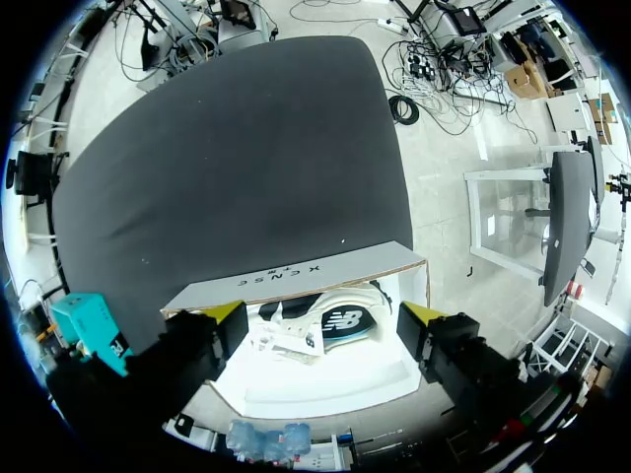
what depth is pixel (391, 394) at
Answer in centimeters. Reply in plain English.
Pixel (391, 394) sits 29.5 centimeters from the camera.
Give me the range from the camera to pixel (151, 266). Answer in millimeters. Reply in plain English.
The distance from the camera to pixel (151, 266) is 312 millimeters.
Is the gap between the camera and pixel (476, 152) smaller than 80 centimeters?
nope
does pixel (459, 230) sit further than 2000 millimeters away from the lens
nope
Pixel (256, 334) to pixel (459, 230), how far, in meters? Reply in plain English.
The segment joining pixel (256, 334) and pixel (459, 230) has a length of 1.366 meters.
